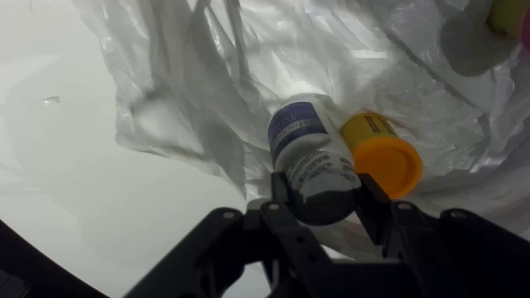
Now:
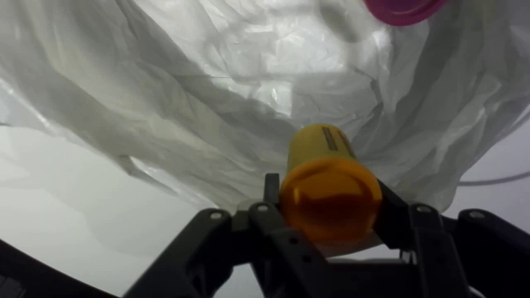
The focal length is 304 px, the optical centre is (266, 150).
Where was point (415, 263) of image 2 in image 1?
on the gripper
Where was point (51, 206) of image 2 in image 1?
[100, 221]
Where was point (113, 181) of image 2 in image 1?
[171, 201]
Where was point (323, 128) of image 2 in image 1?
moved
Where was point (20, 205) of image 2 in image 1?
[67, 218]
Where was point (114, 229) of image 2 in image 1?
[160, 250]
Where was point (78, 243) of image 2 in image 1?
[119, 262]
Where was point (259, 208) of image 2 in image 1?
on the gripper
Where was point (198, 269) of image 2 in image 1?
on the gripper
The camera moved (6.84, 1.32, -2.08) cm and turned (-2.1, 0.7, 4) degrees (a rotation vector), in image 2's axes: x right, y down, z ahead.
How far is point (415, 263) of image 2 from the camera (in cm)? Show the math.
Match in image 1: it moves with the camera, so can't triangulate
Estimated depth ~ 8.8 cm
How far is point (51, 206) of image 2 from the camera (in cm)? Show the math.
Match in image 1: (100, 221)
Lens distortion: small
Corrected for the turn = (100, 221) rotated by (2.1, -0.7, -4) degrees = (102, 221)
Shift in x = 102 - 51 = 51 px
Pixels from centre = 102 - 266 = -164 px
Depth = (focal length * move right - pixels from centre * move ahead) / shift = (304 * 6.84 - (-164) * (-2.08)) / 51 = (2079.36 - 341.12) / 51 = 1738.24 / 51 = 34.1 cm
